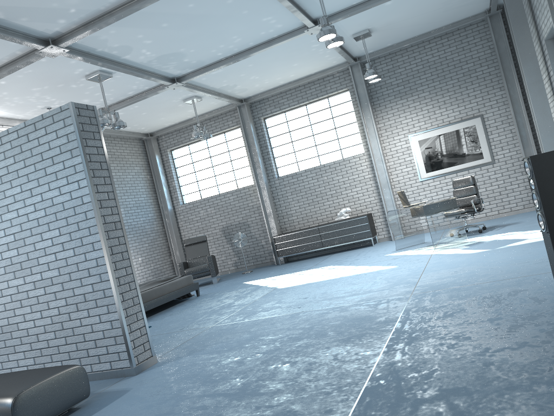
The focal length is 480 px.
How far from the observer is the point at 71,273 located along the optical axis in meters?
4.44

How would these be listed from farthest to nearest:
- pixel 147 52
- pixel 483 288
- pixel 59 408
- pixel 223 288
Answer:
pixel 223 288, pixel 147 52, pixel 483 288, pixel 59 408

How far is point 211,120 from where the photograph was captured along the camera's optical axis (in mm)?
12029

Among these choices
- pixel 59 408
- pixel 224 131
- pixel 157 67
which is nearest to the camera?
pixel 59 408

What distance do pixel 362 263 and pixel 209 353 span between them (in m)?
4.08

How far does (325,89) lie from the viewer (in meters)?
10.9

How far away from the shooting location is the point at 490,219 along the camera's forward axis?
974 cm

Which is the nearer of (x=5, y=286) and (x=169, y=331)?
(x=5, y=286)

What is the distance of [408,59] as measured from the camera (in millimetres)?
10131

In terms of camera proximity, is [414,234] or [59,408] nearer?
[59,408]

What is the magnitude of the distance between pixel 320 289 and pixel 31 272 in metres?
3.45

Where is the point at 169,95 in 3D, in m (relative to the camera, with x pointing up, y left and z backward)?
(2.28, 2.17, -9.71)

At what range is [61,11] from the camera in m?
5.62

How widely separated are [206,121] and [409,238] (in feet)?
20.0

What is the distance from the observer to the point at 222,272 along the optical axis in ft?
40.1

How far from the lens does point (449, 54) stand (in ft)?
32.2

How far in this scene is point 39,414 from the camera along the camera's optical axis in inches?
130

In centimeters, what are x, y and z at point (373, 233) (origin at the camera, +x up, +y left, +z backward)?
(-55, -208, -1032)

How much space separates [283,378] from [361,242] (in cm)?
784

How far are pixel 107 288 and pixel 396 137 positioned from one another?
7643mm

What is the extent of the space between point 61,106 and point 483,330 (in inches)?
154

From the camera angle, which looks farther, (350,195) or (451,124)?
(350,195)

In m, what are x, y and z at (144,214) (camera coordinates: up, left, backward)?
(-0.15, 3.29, -11.94)
